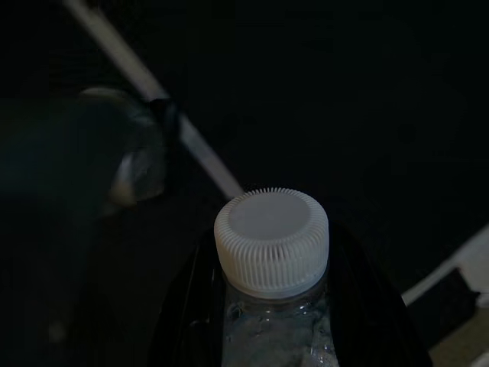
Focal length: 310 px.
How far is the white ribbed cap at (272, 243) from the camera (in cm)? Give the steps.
True size ≈ 2.7 cm
Edges: (218, 251), (328, 235)
Size in the image = √((328 − 218)² + (251 − 235)²) = 111 px
Depth = focal length × true size / size in the image = 310 × 2.7 / 111 = 7.5 cm
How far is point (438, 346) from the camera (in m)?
0.750
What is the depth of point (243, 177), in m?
0.605
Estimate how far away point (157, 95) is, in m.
0.550
